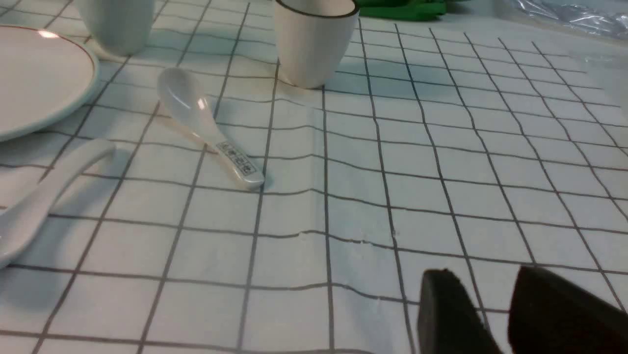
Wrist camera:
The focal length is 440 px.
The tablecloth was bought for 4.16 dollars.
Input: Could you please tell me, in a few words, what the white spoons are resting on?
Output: A white cloth with dark grid lines
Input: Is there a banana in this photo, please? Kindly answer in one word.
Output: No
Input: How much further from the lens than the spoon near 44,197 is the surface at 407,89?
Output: 18.4 cm
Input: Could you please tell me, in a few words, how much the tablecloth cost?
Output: 4.16 dollars
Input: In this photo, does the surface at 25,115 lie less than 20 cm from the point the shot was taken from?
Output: No
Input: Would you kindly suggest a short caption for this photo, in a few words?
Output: White tableware on a checked tablecloth
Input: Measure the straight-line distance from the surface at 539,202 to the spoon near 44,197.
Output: 35.3 cm
